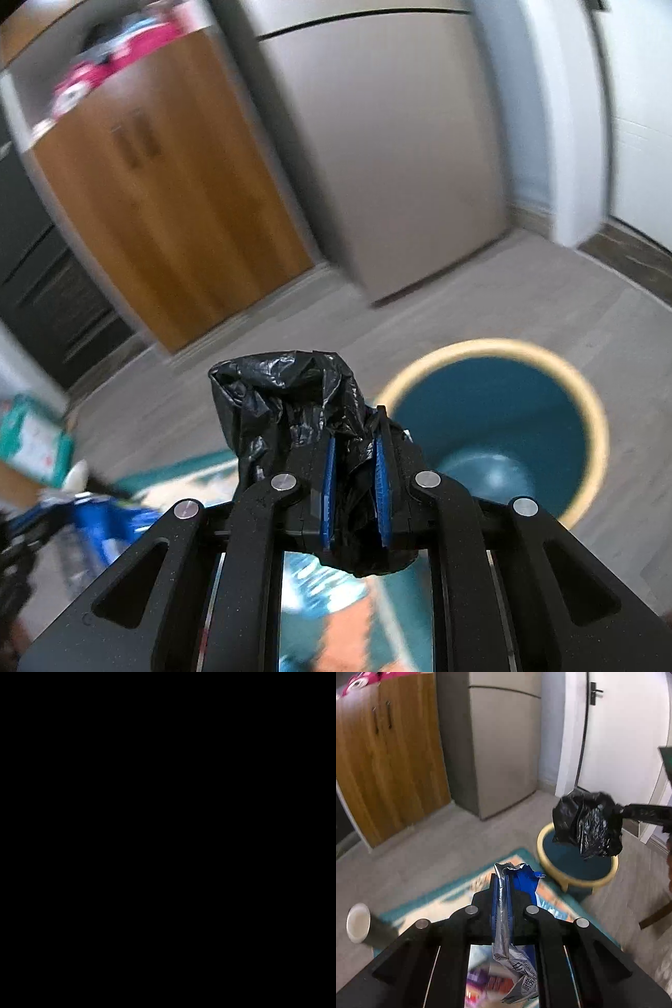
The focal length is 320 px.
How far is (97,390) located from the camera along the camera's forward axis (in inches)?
47.61

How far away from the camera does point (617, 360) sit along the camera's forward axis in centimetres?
49.1

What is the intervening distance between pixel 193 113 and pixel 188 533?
0.89m

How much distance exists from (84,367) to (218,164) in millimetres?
1365

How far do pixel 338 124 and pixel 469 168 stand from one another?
393 millimetres

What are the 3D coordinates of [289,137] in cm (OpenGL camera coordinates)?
(-11.5, 46.1, -62.9)

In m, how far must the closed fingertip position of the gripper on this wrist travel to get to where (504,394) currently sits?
0.34

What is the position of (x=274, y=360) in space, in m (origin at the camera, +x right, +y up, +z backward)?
(-0.027, -0.011, -0.138)

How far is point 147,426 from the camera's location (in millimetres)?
899

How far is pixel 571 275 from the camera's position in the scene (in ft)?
2.31

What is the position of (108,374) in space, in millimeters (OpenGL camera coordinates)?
(-1141, -186, -1277)

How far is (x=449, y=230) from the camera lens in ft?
2.68

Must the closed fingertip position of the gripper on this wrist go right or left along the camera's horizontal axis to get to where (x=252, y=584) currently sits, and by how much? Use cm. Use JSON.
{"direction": "left", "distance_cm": 2.5}

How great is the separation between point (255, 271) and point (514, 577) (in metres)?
0.97

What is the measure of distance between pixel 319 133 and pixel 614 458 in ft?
2.82

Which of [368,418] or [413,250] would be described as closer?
[368,418]

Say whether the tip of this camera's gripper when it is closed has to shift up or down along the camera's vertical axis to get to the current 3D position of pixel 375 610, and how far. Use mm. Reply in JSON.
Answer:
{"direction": "down", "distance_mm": 217}

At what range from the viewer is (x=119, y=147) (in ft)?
1.87

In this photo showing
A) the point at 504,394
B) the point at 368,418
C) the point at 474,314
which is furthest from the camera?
the point at 474,314

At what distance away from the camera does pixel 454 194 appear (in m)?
0.76

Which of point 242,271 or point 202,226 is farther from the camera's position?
point 242,271

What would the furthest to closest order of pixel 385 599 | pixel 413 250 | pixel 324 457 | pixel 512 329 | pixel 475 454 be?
pixel 413 250
pixel 512 329
pixel 475 454
pixel 385 599
pixel 324 457

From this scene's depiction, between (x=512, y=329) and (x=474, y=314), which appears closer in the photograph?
(x=512, y=329)

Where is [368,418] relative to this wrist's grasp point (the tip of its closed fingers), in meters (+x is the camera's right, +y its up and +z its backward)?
(0.002, 0.009, 0.017)

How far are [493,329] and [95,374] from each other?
5.764 feet

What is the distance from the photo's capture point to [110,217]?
665 mm

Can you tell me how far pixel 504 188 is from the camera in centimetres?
80.5
